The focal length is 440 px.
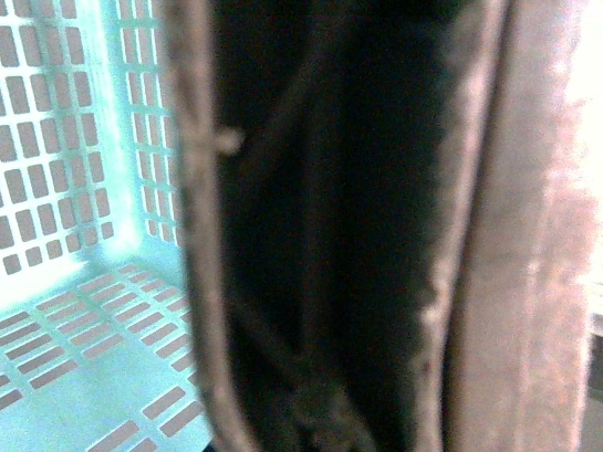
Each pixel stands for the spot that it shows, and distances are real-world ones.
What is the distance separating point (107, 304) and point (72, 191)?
3.22 inches

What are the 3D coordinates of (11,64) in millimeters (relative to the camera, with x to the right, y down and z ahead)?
(-170, -95, 256)

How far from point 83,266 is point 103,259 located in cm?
1.5

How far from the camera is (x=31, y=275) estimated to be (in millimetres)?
296

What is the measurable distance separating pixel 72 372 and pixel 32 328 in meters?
0.051

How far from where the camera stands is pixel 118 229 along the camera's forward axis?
33.6 cm

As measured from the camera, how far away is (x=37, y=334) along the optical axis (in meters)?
0.271

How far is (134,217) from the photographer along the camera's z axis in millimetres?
338

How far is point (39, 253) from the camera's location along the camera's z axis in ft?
0.975

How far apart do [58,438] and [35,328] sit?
0.285 ft

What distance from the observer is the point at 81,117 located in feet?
0.963

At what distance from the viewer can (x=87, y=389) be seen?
238 millimetres

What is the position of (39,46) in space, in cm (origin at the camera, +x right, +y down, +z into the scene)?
(-15.8, -10.8, 26.4)

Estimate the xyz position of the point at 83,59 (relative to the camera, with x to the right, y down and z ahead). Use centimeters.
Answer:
(-14.0, -10.8, 28.3)

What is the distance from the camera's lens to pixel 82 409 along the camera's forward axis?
0.227 meters

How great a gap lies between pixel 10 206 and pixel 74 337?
9.3 centimetres

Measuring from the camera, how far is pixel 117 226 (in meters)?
0.335

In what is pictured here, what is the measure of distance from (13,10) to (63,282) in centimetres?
17.5
